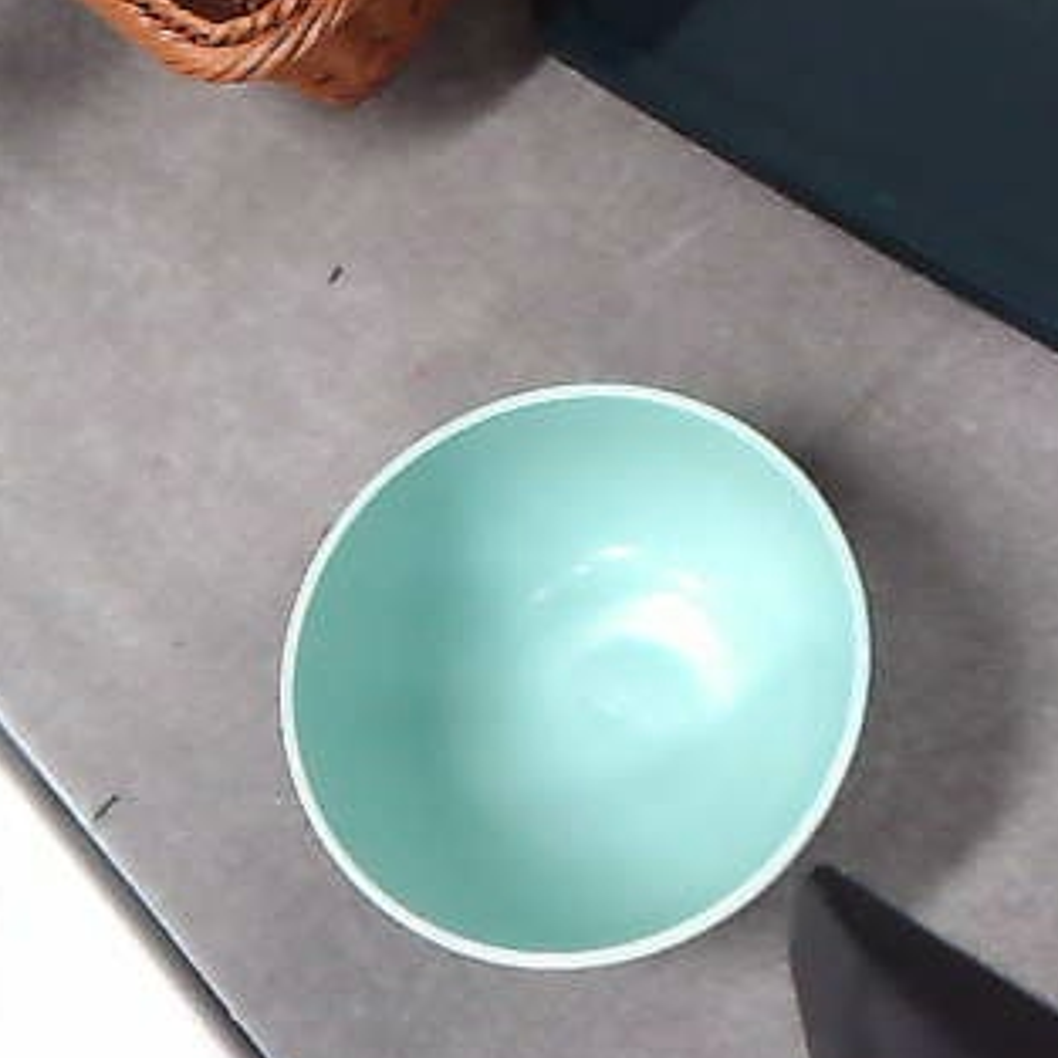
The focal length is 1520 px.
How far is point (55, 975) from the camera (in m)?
0.386
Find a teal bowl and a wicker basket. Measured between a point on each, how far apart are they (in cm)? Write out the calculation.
Teal bowl: pixel (576, 660), depth ≈ 35.9 cm
Wicker basket: pixel (322, 5), depth ≈ 37.9 cm
Difference across the image ≈ 17.3 cm
Depth difference = 37.9 − 35.9 = 2.0 cm
Distance = √(difference across the image² + depth difference²) = √(17.3² + 2.0²) = 17.4 cm
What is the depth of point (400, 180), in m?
0.432
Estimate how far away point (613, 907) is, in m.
0.307
